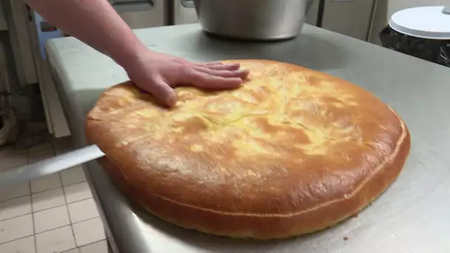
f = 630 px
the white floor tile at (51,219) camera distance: 185cm.
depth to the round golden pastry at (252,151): 83cm.
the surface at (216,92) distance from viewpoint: 102cm.
